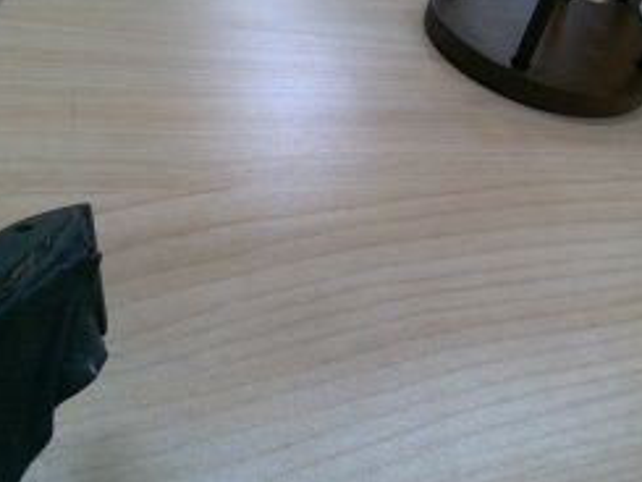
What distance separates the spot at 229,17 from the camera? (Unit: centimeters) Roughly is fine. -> 23cm or so.
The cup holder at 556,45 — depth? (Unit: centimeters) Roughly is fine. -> 24cm from the camera.
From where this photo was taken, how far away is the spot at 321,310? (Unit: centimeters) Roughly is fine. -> 14cm from the camera.
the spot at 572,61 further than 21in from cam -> No.
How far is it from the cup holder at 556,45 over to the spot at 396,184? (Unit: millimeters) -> Just about 119mm.
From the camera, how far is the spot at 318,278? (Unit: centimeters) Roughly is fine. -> It's roughly 15cm from the lens.
